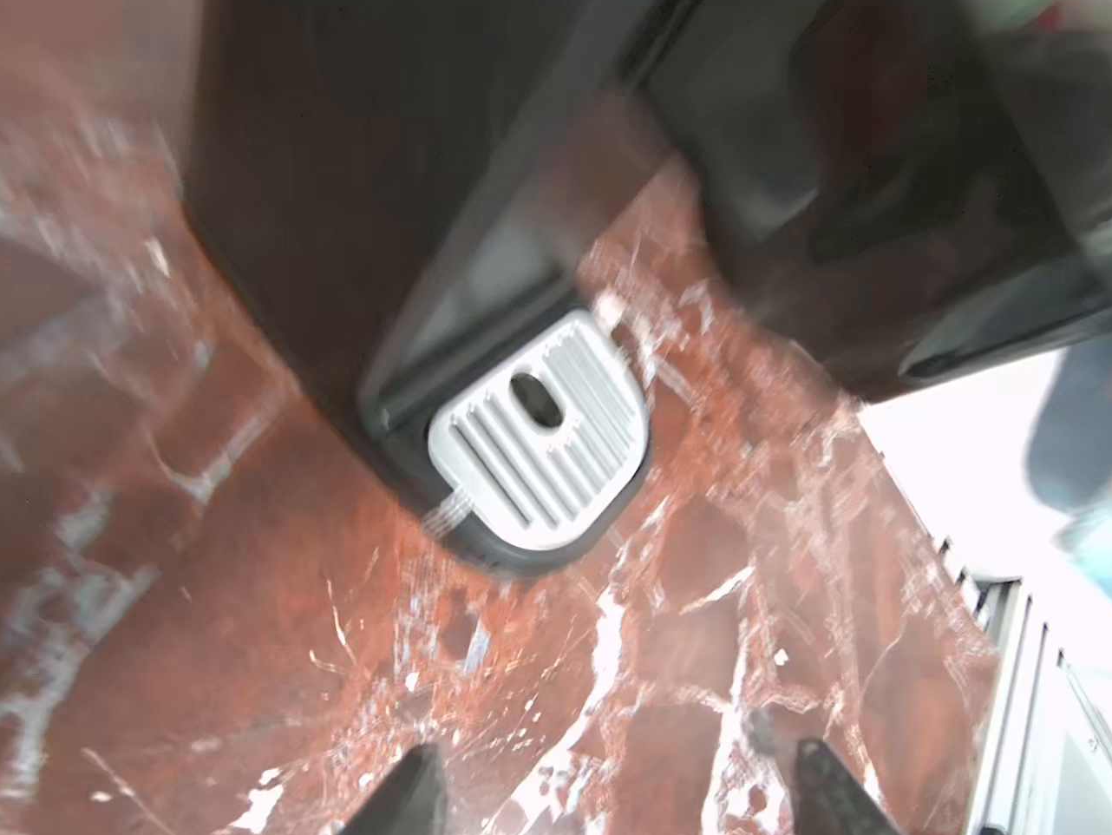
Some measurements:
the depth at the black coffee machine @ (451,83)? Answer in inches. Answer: Its depth is about 4 inches.
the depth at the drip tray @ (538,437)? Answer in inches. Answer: Its depth is about 9 inches.
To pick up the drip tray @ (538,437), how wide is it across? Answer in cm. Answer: 7 centimetres or so.
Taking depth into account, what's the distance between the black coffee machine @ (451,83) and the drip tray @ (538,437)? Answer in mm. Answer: That's roughly 138 millimetres.
